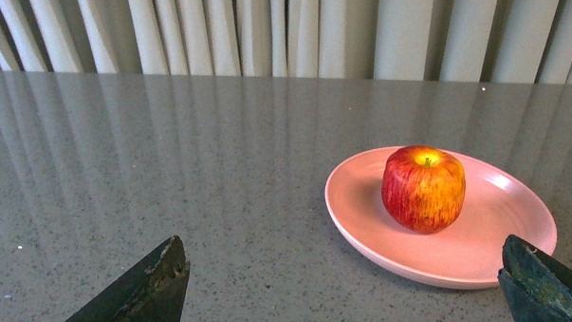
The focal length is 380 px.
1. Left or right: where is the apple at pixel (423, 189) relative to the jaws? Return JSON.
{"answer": "right"}
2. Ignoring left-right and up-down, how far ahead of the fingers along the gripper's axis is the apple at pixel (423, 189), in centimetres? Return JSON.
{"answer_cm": 16.8}
